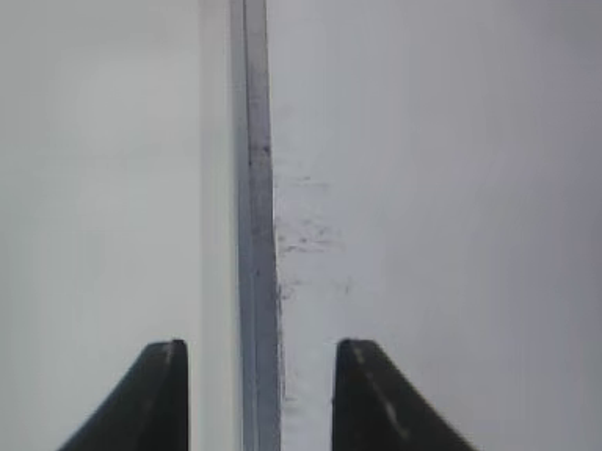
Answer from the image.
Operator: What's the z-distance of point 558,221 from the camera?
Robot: 0.372 m
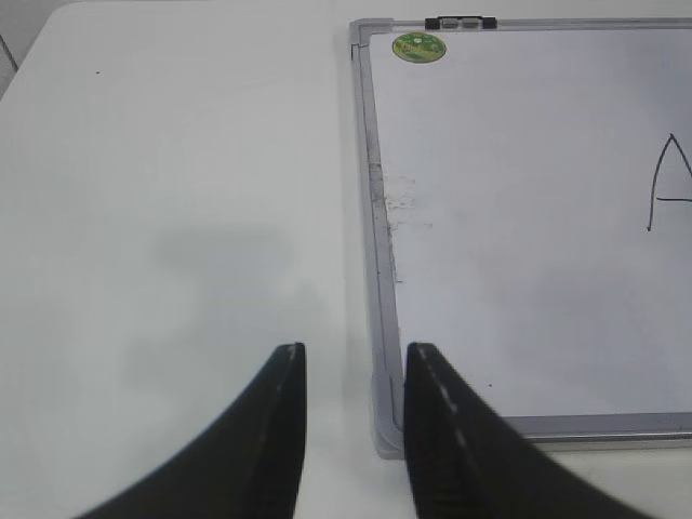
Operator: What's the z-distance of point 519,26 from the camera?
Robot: 0.574 m
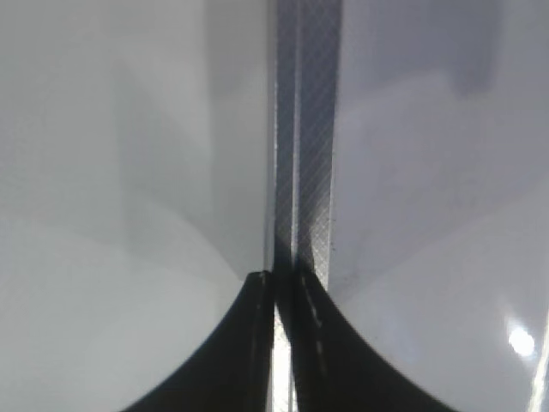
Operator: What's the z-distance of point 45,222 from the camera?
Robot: 0.121 m
